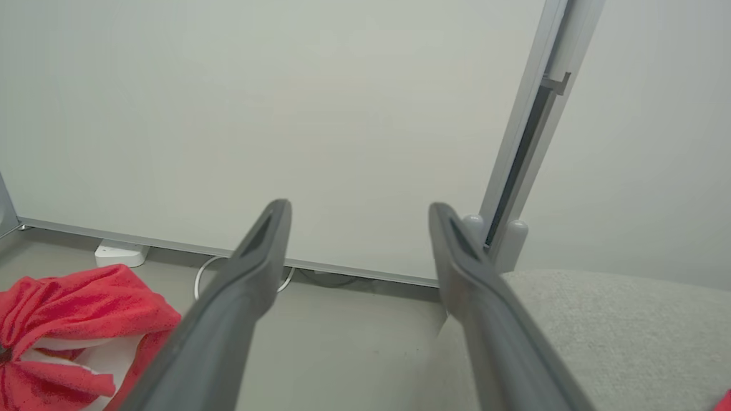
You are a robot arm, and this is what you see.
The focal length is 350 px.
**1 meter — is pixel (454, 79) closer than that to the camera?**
yes

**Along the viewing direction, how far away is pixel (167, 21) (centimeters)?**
I'd say 50.1 centimeters.

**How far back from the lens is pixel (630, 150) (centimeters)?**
That's 54.8 centimeters.

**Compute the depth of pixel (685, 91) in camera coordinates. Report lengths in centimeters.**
It's about 49.3 centimeters away.

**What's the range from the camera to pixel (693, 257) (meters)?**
It's about 0.635 meters away.

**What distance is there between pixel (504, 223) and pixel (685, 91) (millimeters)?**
I get 332 millimeters.

